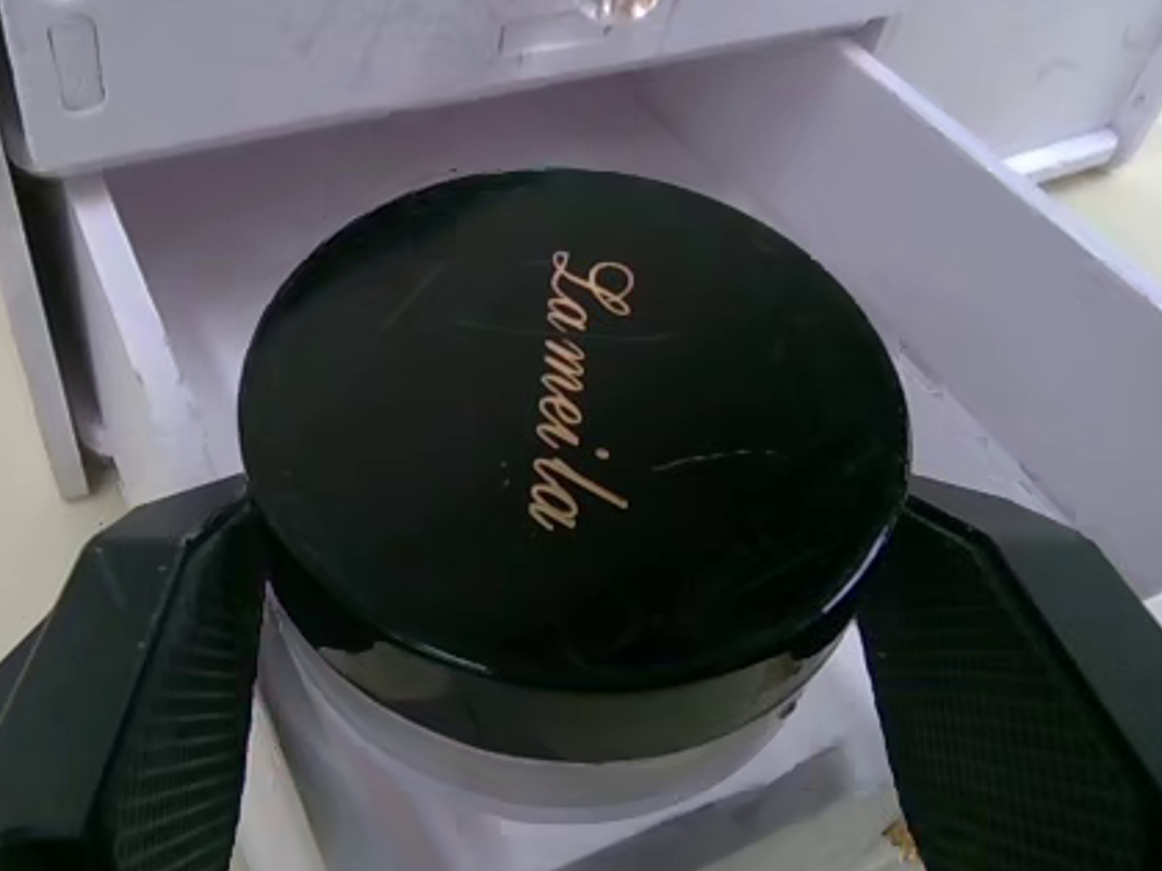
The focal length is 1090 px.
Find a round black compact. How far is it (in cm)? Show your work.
Pixel: (576, 446)
Edge pixels: (254, 493), (904, 438)
Span in the image = sqrt((904 - 254)^2 + (493 - 438)^2) = 652 px
Real span: about 4.8 cm
Distance from the camera = focal length * real span / span in the image = 1090 * 4.8 / 652 = 8.0 cm
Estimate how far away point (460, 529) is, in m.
0.07
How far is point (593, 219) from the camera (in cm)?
9.4
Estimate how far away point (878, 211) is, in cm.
19.0
